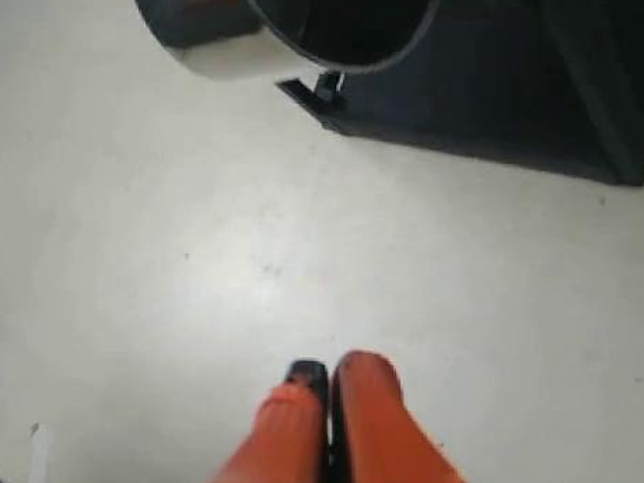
[request] Please estimate how far the black rack @ (563, 44) lies from pixel (198, 410). [centimetres] Digits only.
[reply] 35.4
[request] Let me check the distance from pixel (468, 345) to the steel mug @ (223, 10). [centimetres] Digits only.
[reply] 26.2
[request] nearer the camera? pixel (480, 160) or the black rack @ (563, 44)
[reply] black rack @ (563, 44)
[request] What's the depth to the steel mug @ (223, 10) in centimetres? Digits only.
[reply] 19.8
[request] Of the two, pixel (247, 310) and pixel (422, 297), which one is farther back?
[reply] pixel (247, 310)
[request] How far off is pixel (91, 387) from whoever took this picture in centimetres? Digits only.
[reply] 56.3
[request] Find the distance between pixel (91, 387) and pixel (480, 160). [centimetres] Digits only.
[reply] 35.5
